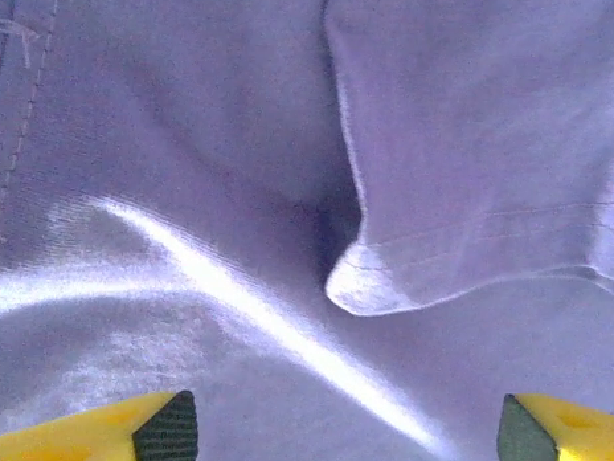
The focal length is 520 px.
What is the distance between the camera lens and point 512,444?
8.6 centimetres

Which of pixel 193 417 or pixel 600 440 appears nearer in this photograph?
pixel 600 440

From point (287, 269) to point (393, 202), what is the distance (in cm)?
3.2

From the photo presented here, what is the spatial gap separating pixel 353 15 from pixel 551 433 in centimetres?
8.6

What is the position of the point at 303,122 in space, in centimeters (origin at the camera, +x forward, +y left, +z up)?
(11.5, 0.1, 2.4)

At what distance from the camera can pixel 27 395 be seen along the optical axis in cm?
12.5

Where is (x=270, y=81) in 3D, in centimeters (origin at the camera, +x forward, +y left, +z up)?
(10.9, 0.7, 3.1)

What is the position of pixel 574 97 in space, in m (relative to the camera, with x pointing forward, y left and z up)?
(0.135, -0.072, 0.036)

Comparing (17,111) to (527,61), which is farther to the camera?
(527,61)

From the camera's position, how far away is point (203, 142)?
0.11 metres

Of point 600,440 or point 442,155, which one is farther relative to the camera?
point 442,155

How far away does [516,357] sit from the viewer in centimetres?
18.0

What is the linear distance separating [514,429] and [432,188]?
6.6 centimetres

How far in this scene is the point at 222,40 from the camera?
10.2cm

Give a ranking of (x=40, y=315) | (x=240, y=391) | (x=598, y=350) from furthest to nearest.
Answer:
1. (x=598, y=350)
2. (x=240, y=391)
3. (x=40, y=315)

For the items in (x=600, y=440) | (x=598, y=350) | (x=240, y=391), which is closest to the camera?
(x=600, y=440)

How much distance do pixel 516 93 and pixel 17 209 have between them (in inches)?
4.60

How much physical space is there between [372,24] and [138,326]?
0.09 m

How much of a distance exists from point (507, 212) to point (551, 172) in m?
0.02

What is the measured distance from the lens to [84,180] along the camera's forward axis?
10.7 cm

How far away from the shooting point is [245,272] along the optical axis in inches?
5.04

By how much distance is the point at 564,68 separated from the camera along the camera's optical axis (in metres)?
0.13

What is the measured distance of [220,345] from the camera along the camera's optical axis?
0.14m
